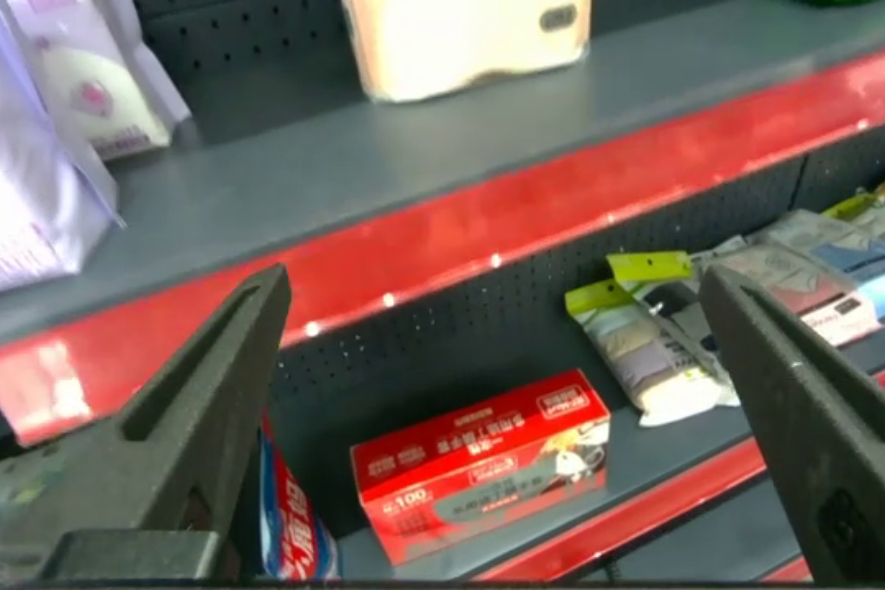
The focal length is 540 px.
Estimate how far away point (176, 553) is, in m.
0.063
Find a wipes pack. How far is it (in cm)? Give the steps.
Pixel: (27, 187)
Opposite edges: (25, 40), (25, 282)
Apparent size = 282 − 40 = 242 px
Real size ≈ 10.8 cm
Distance from the camera = focal length × real size / apparent size = 540 × 10.8 / 242 = 24.1 cm
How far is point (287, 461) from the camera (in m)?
0.657
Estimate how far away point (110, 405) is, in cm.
22.9
